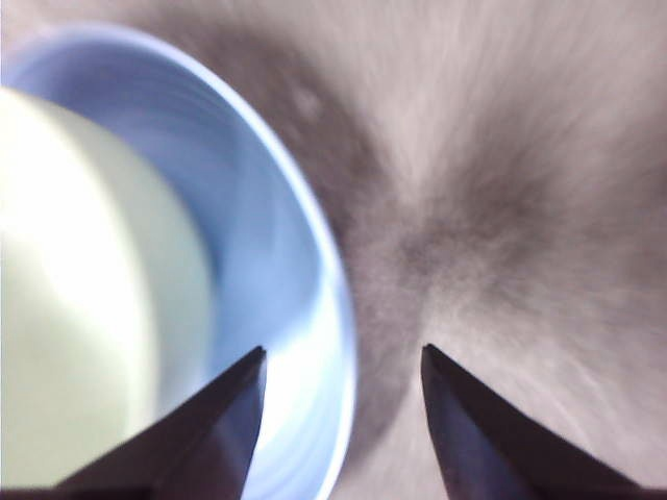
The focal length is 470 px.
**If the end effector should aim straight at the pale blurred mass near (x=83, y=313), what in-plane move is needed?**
It needs 7.8 centimeters to the left and 0.3 centimeters up.

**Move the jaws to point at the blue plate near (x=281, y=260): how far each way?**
2.0 centimeters to the left and 1.4 centimeters up to line up with the blue plate near (x=281, y=260).

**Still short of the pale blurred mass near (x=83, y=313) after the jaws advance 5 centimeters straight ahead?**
No.

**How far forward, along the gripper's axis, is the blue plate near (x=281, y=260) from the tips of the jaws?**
3.5 centimeters in the pointing direction.

